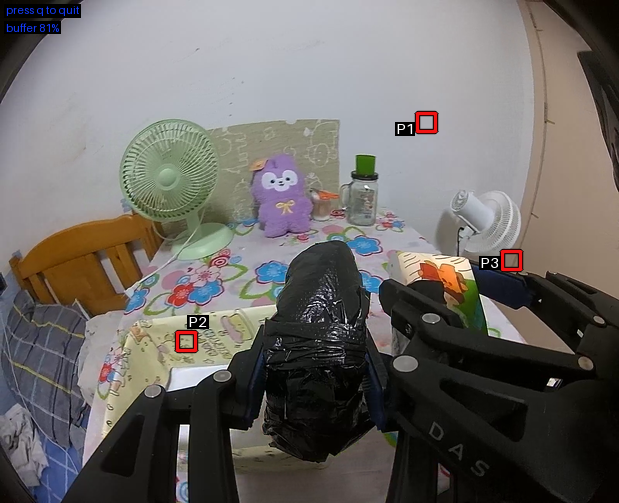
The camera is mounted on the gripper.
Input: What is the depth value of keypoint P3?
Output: 100.2 cm
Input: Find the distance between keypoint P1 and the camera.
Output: 62.4 cm
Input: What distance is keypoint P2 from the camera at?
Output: 24.2 cm
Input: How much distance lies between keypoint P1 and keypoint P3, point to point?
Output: 95.0 cm
